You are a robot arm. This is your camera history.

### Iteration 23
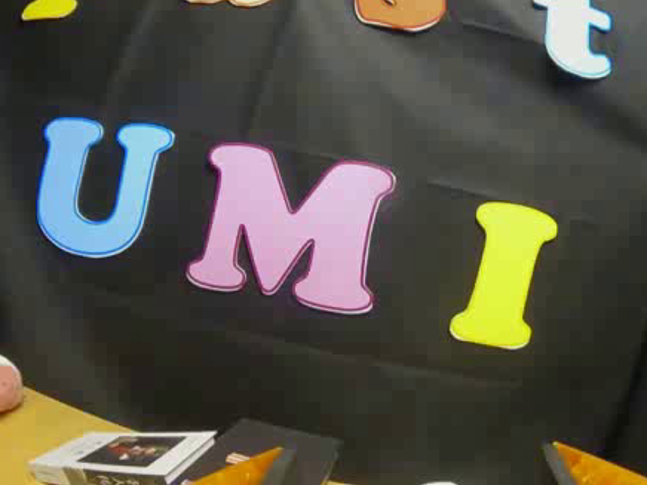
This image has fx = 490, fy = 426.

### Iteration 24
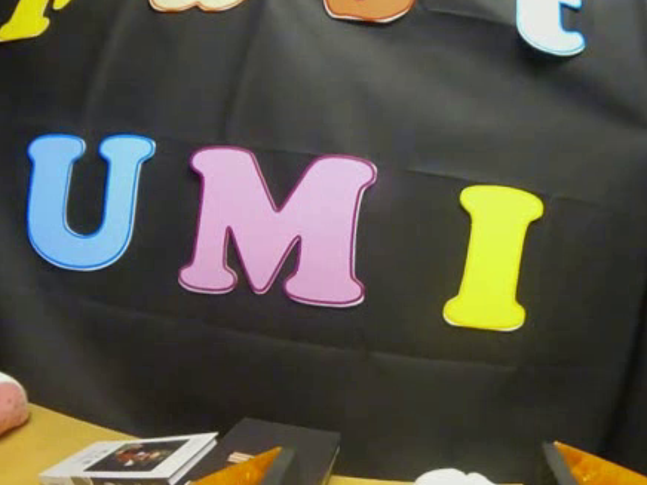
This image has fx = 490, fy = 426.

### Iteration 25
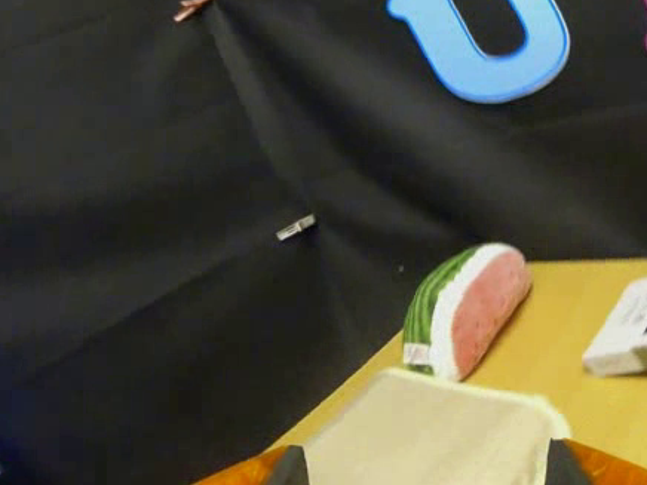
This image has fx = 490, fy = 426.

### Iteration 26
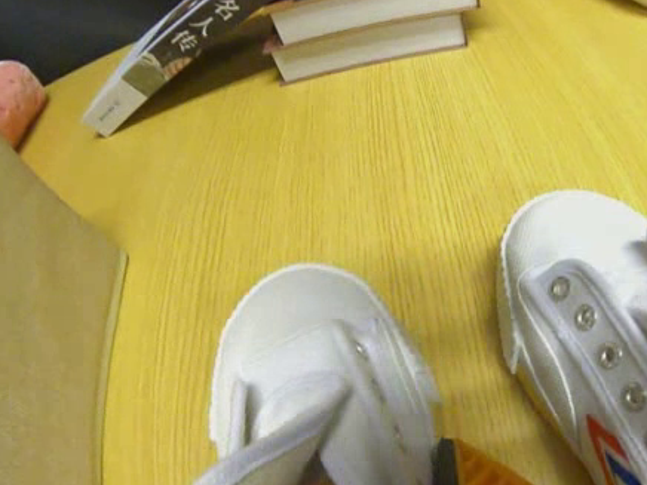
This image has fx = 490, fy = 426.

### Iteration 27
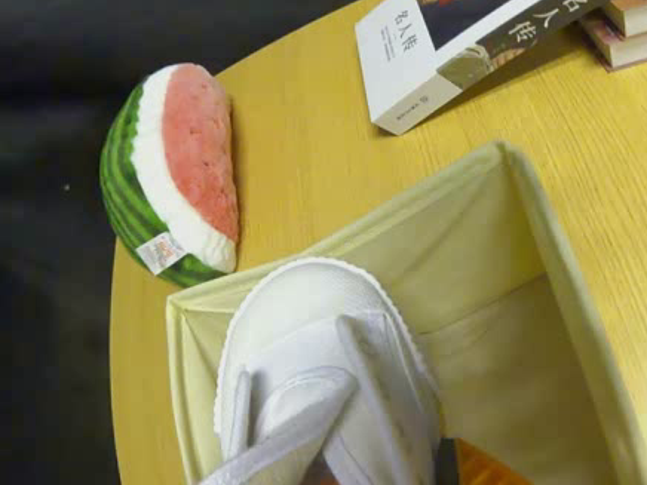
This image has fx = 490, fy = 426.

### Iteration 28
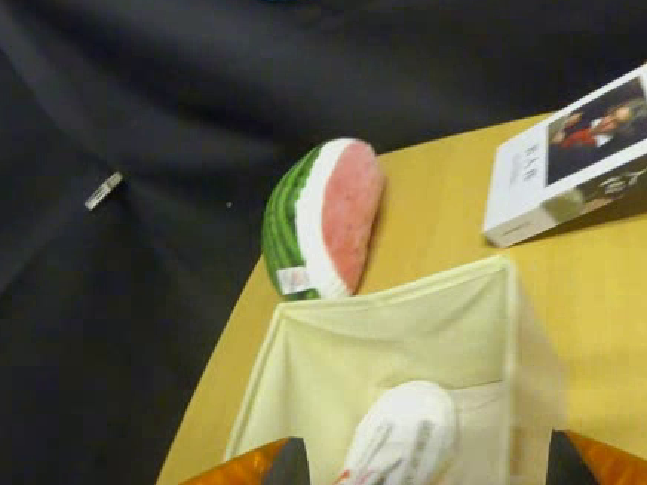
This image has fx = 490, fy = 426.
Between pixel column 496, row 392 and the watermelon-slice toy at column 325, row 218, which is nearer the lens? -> Pixel column 496, row 392
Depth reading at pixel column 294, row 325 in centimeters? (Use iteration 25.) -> 118 cm
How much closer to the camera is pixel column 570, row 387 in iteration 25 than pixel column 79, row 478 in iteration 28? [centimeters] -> 26 cm
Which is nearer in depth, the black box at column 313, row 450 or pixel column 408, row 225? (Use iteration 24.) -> The black box at column 313, row 450
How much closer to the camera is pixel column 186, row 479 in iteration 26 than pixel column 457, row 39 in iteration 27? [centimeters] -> 13 cm
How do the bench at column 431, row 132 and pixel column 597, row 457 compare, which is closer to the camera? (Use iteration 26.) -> Pixel column 597, row 457
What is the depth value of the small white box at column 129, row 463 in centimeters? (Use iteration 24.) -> 56 cm
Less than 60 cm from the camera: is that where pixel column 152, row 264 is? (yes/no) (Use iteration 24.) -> No
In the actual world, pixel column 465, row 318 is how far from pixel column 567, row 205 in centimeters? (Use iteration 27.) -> 13 cm
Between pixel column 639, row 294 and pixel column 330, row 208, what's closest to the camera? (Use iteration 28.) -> Pixel column 639, row 294
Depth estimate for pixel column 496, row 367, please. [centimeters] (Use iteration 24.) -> 88 cm
